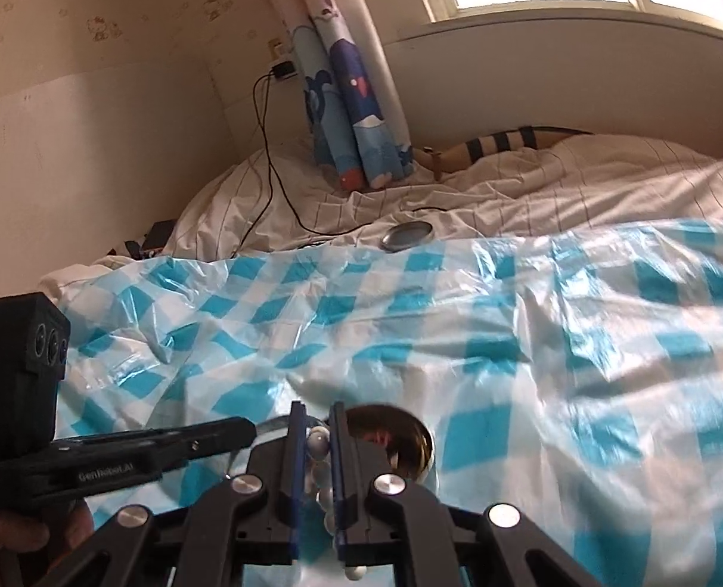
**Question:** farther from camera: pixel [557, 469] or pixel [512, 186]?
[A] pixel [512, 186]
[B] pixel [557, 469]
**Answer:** A

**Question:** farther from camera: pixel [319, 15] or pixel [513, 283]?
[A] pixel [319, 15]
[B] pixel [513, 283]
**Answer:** A

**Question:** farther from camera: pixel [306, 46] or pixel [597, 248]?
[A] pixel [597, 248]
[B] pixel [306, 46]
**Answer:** B

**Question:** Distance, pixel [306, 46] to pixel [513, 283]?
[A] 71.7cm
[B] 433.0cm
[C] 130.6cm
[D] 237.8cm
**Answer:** A

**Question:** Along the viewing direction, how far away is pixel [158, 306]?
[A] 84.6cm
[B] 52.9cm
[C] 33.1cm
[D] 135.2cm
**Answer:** B

